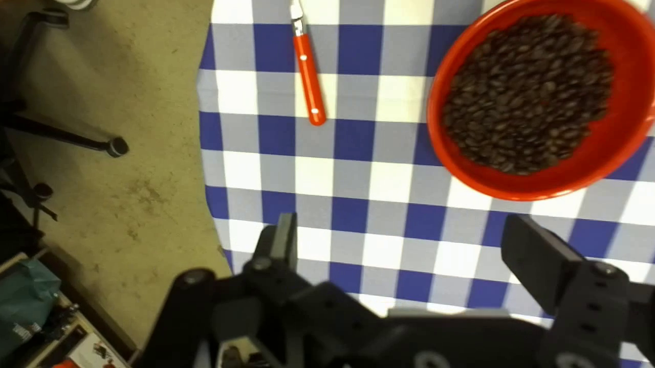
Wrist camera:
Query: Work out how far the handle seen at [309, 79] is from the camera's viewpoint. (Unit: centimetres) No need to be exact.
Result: 35
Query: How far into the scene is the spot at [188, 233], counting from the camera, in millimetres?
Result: 1402
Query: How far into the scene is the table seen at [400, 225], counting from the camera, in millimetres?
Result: 411
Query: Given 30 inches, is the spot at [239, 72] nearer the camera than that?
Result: yes
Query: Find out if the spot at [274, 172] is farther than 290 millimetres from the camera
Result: yes
